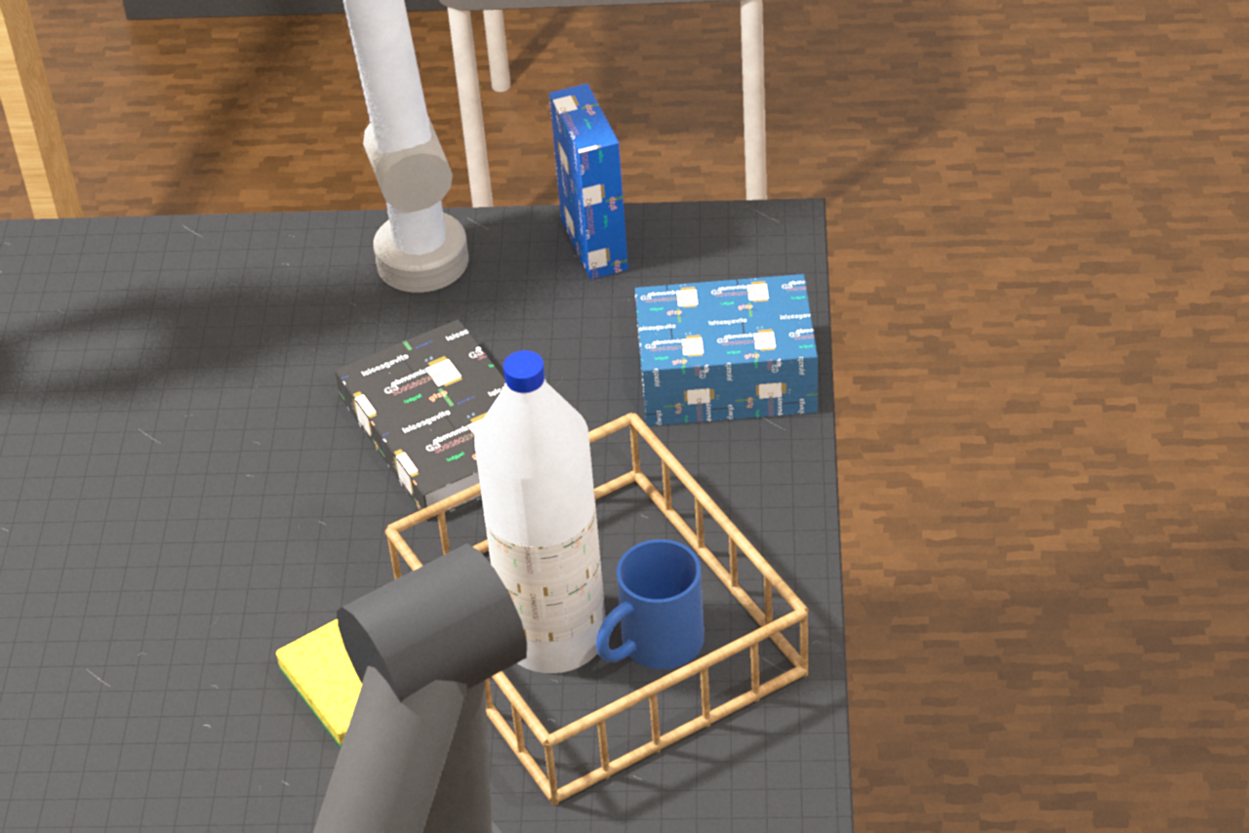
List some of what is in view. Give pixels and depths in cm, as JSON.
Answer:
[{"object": "box", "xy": [588, 180], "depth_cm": 243.1}, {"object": "bottle", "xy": [543, 516], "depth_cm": 204.4}]

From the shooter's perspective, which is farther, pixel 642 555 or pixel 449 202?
pixel 449 202

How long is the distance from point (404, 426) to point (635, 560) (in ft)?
0.952

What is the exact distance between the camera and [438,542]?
2.287m

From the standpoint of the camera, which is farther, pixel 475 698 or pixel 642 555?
pixel 642 555

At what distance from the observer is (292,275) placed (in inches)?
100.15

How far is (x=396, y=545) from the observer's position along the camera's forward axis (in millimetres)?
2181

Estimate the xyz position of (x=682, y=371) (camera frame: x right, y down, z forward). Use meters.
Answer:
(0.051, -0.040, 2.326)

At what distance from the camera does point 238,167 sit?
12.812ft

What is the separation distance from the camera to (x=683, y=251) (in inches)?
99.90

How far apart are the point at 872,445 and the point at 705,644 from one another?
1.276 metres

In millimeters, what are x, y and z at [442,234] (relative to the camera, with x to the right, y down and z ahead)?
(-172, -172, 2506)

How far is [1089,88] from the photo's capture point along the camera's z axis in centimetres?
392.5

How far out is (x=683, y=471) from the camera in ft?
7.280

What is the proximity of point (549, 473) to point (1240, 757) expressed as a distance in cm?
133.2

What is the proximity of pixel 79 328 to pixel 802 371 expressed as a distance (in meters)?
0.697

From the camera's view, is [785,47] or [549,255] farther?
[785,47]

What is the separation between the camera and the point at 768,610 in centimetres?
217.1
